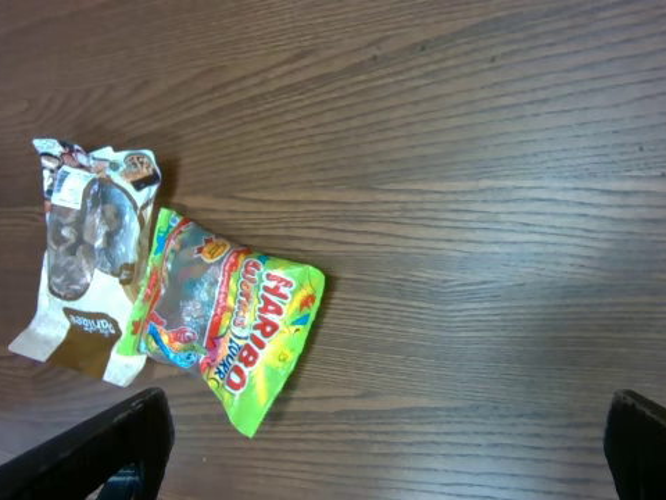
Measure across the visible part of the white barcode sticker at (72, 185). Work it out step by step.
Physical size ≈ 3.6 cm
Edge pixels: (66, 206), (77, 170)
Size in the image = √((77 - 66)² + (206 - 170)²) = 38 px
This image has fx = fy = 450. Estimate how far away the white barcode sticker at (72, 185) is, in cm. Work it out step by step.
Distance from the camera = focal length · physical size / size in the image = 450 · 3.6 / 38 = 42.6 cm
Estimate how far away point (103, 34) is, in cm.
47.2
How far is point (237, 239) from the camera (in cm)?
40.5
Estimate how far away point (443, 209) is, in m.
0.339
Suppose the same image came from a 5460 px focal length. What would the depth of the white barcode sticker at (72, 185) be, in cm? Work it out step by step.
Distance from the camera = focal length · physical size / size in the image = 5460 · 3.6 / 38 = 517.3 cm
